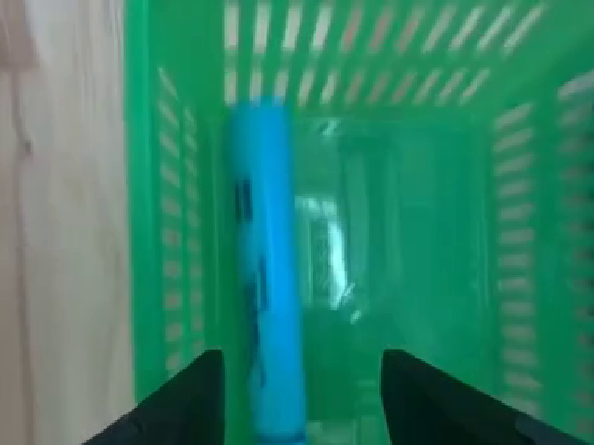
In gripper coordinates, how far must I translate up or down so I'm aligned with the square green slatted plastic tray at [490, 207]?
up: 0.9 inches

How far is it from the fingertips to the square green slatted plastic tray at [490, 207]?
3.4 inches

